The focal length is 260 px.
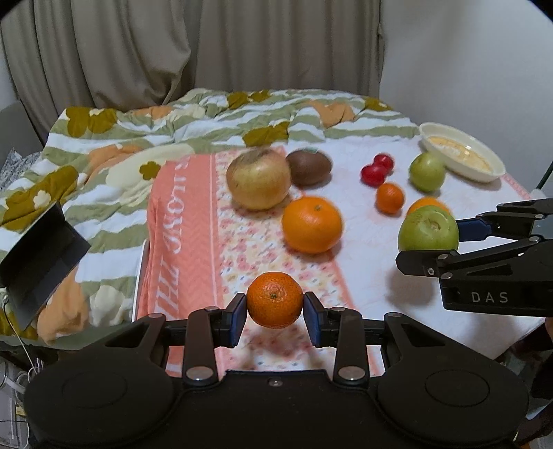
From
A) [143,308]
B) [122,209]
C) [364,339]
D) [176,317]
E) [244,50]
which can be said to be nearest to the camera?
[364,339]

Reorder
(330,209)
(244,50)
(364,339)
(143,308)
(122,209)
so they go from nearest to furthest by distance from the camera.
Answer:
(364,339) < (143,308) < (330,209) < (122,209) < (244,50)

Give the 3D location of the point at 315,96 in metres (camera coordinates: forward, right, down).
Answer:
(1.148, 0.199, -0.726)

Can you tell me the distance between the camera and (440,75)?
82.6 centimetres

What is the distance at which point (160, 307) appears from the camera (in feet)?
0.58

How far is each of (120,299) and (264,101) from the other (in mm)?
1023

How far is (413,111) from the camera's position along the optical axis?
1.10 meters

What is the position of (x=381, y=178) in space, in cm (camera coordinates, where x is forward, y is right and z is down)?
(31.6, 14.0, -8.2)

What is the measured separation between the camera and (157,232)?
0.24 m

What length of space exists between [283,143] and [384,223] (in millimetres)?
506

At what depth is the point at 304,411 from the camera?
4.9 centimetres

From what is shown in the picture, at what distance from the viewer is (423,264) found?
0.15m

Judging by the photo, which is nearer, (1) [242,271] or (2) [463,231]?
(2) [463,231]

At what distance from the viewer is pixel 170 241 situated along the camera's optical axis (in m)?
0.26

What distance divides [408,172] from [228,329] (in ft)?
1.21

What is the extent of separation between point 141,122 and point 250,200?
86.7 cm

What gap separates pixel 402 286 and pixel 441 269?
0.323 feet

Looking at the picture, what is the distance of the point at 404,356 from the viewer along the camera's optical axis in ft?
0.21

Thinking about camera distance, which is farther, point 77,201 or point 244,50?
point 244,50

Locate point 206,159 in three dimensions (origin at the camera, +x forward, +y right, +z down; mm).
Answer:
(370, -106, -123)

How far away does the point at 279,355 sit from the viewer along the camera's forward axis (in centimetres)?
18.3

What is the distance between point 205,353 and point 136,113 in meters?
1.13

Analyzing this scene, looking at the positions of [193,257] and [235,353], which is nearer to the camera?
[235,353]
